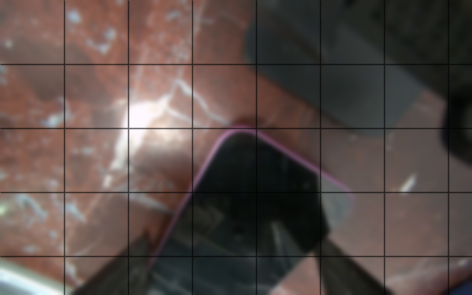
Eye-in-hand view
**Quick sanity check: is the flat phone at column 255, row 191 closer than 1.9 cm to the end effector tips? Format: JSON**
{"result": false}

